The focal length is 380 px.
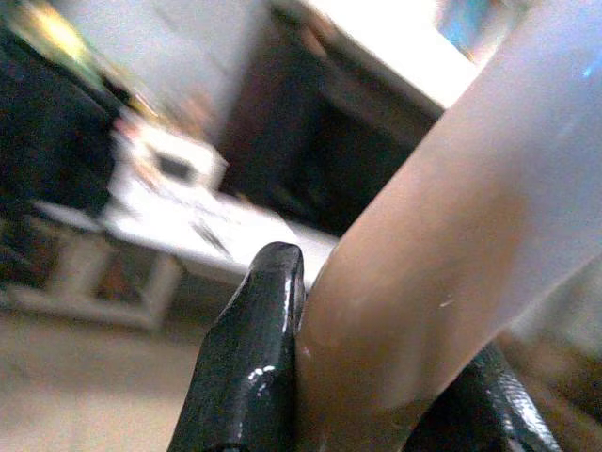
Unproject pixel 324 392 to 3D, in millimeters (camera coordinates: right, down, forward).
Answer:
(4, 26, 58)

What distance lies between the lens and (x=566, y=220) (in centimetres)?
6.1

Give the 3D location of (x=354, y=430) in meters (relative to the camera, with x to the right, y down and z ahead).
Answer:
(0.008, 0.032, 0.059)

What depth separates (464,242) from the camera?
6.3cm

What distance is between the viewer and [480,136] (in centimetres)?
6.3

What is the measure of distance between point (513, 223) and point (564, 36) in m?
0.031

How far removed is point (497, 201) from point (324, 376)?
39mm

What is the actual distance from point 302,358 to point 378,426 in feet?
0.052

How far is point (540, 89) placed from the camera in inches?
2.38

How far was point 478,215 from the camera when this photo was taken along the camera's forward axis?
6.2 cm

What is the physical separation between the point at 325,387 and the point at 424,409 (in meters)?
0.016

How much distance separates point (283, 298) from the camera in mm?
66

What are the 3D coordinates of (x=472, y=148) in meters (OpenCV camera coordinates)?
(0.028, -0.012, 0.063)

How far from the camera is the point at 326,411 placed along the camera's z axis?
59 mm

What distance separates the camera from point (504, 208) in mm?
61

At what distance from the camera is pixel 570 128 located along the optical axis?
0.191 ft
